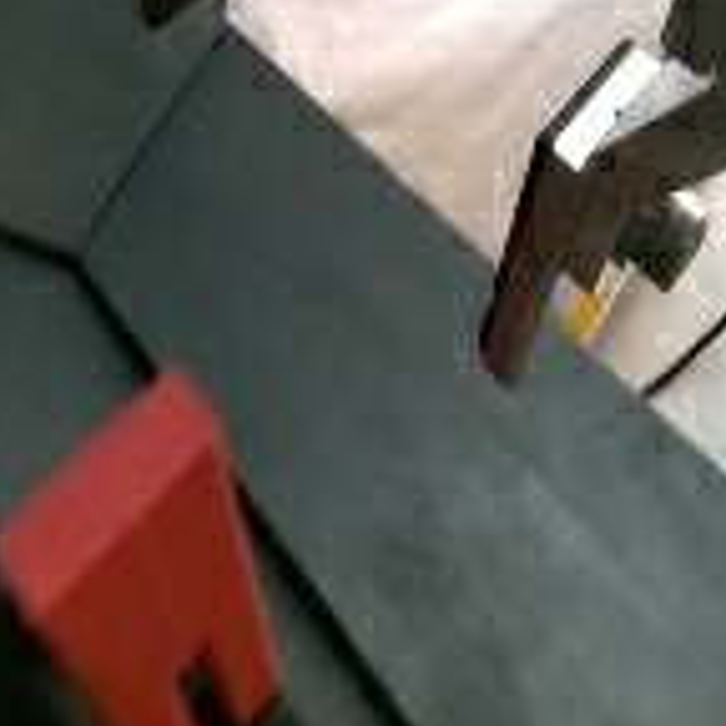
[INFO] true distance pixel (229, 426) to pixel (441, 531) (centimeters): 11.2
[INFO] true distance pixel (274, 370) to pixel (73, 299) (centimeters): 12.2
[INFO] true distance pixel (37, 713) to pixel (63, 93) (centimeters): 38.1
[INFO] more remote of pixel (37, 713) and pixel (63, 93): pixel (63, 93)
[INFO] range to pixel (73, 299) (centimeters): 43.6
[INFO] front-most of pixel (229, 426), pixel (68, 451): pixel (68, 451)
[INFO] estimated depth of pixel (441, 531) (centimeters): 38.5
